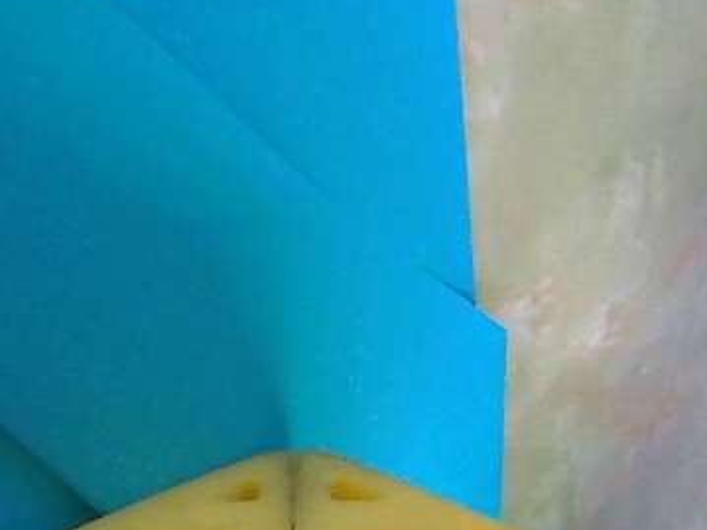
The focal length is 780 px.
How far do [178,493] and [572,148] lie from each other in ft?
0.277

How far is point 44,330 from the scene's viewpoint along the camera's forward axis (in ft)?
0.223

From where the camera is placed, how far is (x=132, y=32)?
0.214 feet

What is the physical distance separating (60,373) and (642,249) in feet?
0.407

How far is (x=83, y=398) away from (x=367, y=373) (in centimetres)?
3.9

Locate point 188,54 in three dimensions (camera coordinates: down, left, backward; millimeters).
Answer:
(-20, 15, -70)

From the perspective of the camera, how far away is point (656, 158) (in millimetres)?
155

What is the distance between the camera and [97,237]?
2.72 inches

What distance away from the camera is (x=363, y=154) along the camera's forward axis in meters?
0.090

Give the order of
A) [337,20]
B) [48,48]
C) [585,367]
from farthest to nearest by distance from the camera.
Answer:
[585,367] → [337,20] → [48,48]

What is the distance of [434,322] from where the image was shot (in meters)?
0.108

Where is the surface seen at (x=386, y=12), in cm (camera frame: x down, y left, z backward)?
(-2.8, -0.4, -8.6)

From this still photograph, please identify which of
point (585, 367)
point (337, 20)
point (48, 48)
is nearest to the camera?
point (48, 48)

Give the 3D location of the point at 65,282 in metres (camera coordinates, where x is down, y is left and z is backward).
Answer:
(0.002, 0.026, -0.068)

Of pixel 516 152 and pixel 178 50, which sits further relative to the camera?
pixel 516 152

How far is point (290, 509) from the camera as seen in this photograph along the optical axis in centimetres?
7.7

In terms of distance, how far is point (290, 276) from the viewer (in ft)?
0.285

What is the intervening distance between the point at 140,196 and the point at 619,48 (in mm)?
94

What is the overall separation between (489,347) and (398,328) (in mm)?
22

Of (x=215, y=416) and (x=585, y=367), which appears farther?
(x=585, y=367)

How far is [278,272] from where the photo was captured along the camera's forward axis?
0.281 ft

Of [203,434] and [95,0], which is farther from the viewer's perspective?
[203,434]
